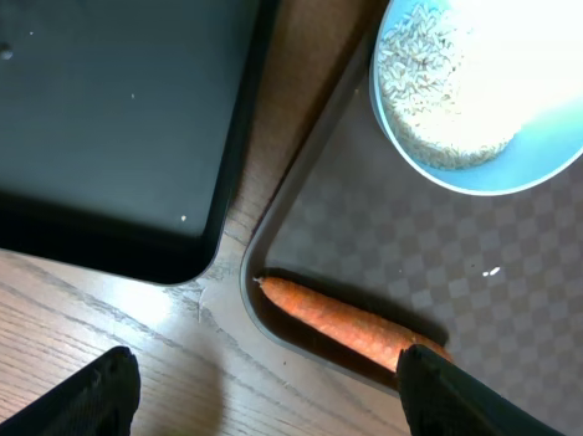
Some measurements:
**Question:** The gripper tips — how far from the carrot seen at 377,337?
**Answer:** 15.7 centimeters.

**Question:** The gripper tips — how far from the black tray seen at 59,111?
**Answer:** 19.2 centimeters.

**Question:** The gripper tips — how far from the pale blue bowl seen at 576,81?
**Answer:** 21.7 centimeters.

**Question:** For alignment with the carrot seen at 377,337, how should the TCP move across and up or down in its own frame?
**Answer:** Right 6.6 centimeters / down 9.0 centimeters.

